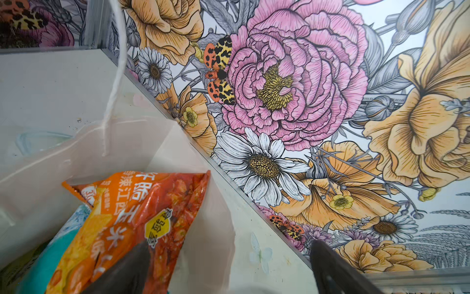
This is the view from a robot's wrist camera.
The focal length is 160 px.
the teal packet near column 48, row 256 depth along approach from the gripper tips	1.0 in
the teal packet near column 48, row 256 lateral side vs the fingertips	left
